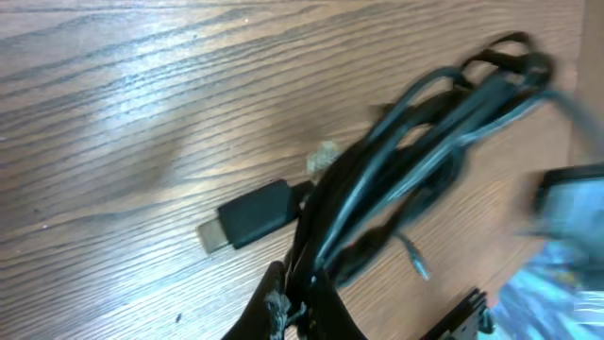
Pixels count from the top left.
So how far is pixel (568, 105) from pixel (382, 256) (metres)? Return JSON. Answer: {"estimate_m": 0.619}
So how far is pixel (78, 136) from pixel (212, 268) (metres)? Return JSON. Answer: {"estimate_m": 0.145}
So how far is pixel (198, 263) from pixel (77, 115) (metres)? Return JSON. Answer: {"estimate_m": 0.143}
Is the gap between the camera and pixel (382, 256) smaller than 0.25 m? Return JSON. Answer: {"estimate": false}
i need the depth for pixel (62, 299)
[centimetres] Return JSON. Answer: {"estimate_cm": 21.0}
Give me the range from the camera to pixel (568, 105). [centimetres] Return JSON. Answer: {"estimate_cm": 67.6}
